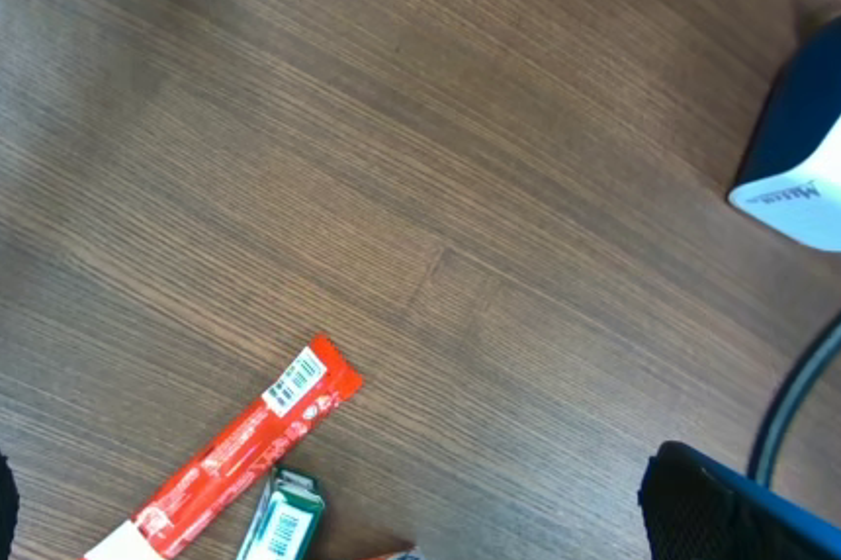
Prompt: The distance from the gripper fingertips to the barcode located at column 306, row 369 is what? (in metres)
Response: 0.218 m.

